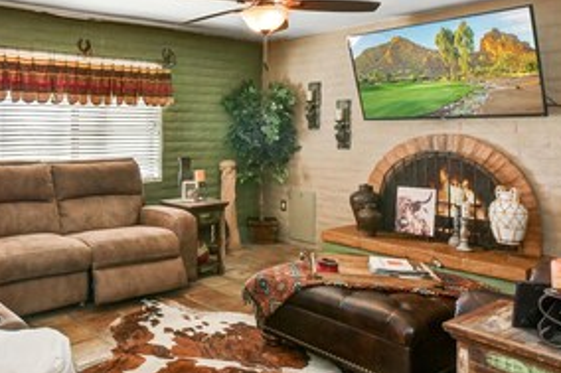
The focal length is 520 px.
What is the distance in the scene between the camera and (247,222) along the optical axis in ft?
20.2

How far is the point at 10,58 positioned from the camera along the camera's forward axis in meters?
3.95

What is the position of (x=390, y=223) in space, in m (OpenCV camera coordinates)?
(0.93, 0.32, 5.36)

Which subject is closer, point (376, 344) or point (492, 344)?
point (492, 344)

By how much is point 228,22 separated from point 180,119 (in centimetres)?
116

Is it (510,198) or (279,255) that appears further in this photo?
(279,255)

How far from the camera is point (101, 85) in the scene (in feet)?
15.3

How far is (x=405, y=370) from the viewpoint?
2809 millimetres

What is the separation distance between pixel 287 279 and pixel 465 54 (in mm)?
2584

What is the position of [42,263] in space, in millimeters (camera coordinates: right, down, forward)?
(-1641, 539, 3364)

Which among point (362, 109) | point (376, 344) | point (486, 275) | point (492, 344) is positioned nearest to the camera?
point (492, 344)

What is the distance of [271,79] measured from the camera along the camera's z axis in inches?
247

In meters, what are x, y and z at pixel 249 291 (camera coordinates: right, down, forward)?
(-0.23, 0.63, 3.33)

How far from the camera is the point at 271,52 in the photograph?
6243 millimetres

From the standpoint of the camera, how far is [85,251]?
11.9ft

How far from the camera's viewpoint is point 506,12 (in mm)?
4308

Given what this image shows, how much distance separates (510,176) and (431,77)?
0.99m

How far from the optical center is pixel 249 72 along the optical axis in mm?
6173

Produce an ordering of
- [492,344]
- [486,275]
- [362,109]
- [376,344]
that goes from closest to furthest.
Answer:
[492,344], [376,344], [486,275], [362,109]

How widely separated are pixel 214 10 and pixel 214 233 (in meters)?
2.05

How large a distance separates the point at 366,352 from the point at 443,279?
2.57ft

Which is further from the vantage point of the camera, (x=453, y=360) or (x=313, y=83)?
(x=313, y=83)

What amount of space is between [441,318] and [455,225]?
79.9 inches
